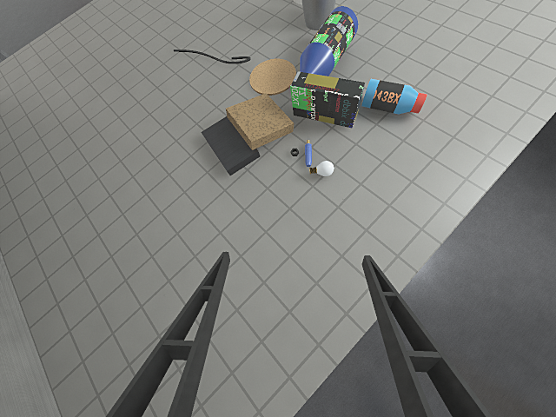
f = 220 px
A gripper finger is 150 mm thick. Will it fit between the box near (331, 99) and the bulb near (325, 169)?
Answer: no
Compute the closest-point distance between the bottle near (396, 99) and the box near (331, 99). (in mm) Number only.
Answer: 7
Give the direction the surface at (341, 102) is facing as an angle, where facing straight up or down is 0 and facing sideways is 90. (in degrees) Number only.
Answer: 90
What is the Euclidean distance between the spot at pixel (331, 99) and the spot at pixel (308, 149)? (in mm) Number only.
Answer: 86
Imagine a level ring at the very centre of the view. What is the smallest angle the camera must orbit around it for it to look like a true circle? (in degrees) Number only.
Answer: 22
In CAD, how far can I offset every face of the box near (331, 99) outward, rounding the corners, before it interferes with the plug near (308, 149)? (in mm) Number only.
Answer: 49
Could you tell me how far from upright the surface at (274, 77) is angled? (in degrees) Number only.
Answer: 90
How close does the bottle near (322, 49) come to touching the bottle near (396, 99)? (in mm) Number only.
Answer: 76
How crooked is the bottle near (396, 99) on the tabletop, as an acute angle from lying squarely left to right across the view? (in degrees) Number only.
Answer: 24
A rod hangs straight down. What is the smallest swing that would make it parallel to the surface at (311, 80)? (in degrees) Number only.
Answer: 90
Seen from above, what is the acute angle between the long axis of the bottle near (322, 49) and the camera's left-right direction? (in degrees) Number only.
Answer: 59
